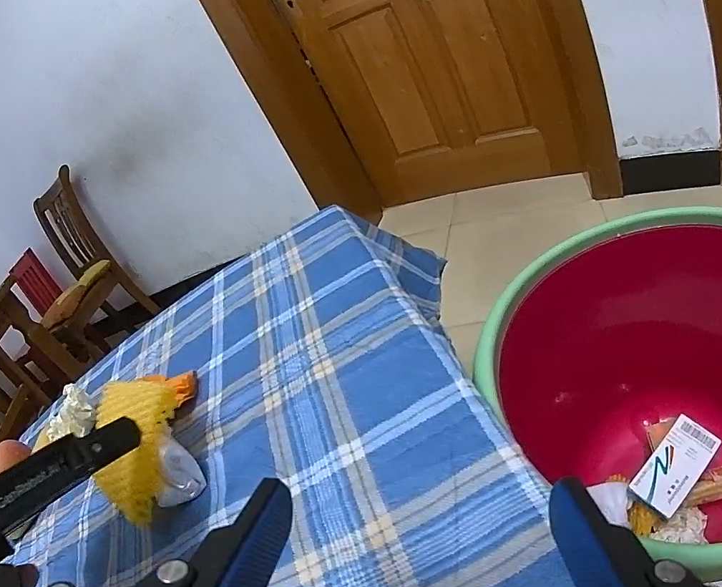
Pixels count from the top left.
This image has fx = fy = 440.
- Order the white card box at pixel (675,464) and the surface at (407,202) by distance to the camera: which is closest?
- the white card box at pixel (675,464)
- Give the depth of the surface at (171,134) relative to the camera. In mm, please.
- around 1423 mm
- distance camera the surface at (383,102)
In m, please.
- around 1.444 m
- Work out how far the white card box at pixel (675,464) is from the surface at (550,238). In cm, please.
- around 96.8 cm
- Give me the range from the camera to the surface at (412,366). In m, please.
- around 0.228 m
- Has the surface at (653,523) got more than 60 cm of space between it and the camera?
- no
